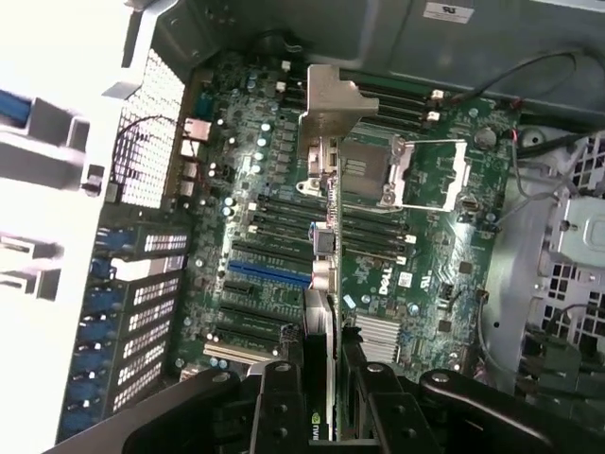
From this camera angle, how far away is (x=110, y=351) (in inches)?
10.08

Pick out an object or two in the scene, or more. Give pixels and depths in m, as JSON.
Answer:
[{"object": "gpu", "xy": [321, 285], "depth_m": 0.157}, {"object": "motherboard", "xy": [425, 274], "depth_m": 0.350}]

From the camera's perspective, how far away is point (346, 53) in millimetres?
335

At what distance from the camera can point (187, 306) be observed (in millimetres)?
363

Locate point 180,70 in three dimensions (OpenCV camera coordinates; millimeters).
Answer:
(-101, -134, 308)

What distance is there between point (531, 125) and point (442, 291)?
18.6cm

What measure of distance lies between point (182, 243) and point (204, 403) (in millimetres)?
271

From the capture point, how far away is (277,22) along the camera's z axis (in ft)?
1.01

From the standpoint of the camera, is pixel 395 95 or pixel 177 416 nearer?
pixel 177 416

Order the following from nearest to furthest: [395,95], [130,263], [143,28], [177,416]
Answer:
[177,416]
[143,28]
[130,263]
[395,95]

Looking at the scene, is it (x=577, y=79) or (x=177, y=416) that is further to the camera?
(x=577, y=79)

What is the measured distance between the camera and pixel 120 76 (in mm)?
231

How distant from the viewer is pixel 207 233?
0.36 meters

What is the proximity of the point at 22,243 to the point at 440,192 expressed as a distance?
40.9cm

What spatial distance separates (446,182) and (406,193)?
41mm

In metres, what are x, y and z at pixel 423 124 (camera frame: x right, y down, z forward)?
(0.111, -0.097, 0.337)

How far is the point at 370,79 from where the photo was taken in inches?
13.95

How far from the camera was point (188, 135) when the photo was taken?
13.12 inches
